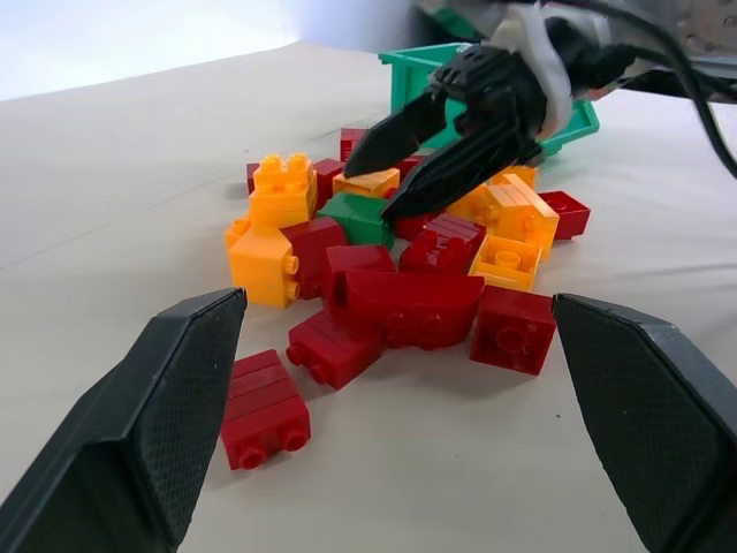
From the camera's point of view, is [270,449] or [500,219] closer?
[270,449]

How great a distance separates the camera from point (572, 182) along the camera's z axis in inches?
14.00

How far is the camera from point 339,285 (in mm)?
207

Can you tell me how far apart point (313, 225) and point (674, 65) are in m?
0.190

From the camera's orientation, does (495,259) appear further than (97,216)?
No

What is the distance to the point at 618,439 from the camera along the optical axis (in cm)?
7.7

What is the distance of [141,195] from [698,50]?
0.343 meters

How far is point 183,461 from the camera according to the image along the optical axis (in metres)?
0.069

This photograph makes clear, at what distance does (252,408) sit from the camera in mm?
150

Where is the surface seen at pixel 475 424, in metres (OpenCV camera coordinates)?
(0.039, 0.053, 0.164)

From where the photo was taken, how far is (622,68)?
218mm

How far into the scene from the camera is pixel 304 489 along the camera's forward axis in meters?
0.142

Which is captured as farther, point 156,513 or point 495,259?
point 495,259

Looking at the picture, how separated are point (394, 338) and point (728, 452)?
0.143 meters

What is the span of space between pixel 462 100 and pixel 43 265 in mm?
237

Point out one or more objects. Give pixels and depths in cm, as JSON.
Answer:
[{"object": "block", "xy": [359, 218], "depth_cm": 24.3}]

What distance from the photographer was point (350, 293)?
19.5cm

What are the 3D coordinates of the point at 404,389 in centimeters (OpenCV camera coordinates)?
(1.4, 4.4, 17.9)
